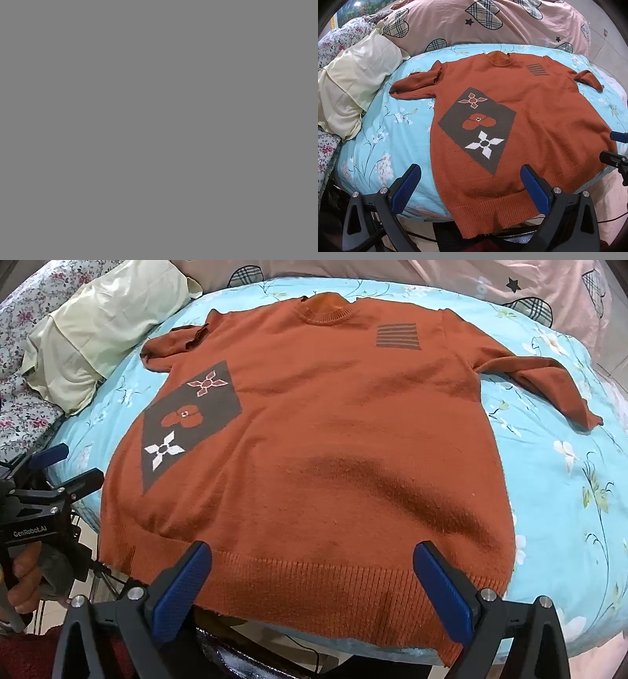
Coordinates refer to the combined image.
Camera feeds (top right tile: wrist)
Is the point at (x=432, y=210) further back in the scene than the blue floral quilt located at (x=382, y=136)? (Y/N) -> N
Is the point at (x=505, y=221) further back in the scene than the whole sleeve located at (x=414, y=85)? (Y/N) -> N
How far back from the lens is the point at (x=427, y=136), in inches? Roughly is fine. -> 10 inches
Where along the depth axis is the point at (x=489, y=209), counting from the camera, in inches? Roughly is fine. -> 6 inches
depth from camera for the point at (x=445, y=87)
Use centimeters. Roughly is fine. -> 34 centimeters
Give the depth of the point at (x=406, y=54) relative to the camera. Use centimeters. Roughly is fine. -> 53 centimeters
